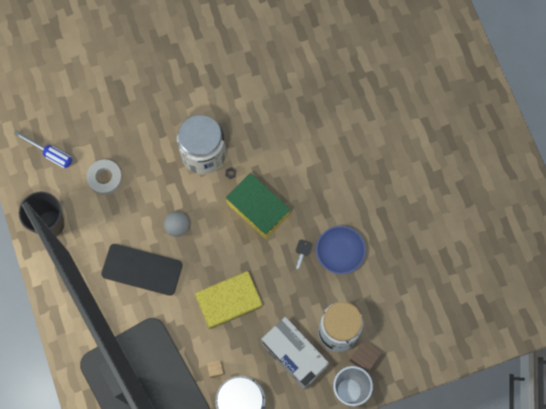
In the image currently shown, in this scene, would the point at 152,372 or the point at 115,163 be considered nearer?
the point at 152,372

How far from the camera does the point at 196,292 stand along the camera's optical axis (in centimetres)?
185.3

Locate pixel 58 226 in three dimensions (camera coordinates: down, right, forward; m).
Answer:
(0.040, -0.393, 1.850)

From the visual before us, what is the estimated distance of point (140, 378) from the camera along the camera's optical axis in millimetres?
1826

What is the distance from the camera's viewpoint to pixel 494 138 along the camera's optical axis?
196.4cm

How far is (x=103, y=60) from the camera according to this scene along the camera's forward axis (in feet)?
6.58

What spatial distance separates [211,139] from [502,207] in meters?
0.57

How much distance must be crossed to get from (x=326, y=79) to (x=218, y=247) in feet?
1.31

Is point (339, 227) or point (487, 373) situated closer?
point (339, 227)

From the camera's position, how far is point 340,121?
1.97m

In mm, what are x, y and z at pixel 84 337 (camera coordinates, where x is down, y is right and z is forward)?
(245, -346, 1856)

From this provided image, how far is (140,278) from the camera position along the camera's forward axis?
6.162 ft

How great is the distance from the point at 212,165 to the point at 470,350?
587 millimetres

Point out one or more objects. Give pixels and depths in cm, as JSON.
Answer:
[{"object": "sponge", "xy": [258, 205], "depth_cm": 188.4}, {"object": "cup", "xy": [45, 211], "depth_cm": 191.3}]

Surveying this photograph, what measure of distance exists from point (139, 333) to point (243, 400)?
0.25m

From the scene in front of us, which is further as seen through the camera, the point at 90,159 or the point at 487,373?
the point at 487,373

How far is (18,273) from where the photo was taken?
2.56 metres

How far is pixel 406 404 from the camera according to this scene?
97.30 inches
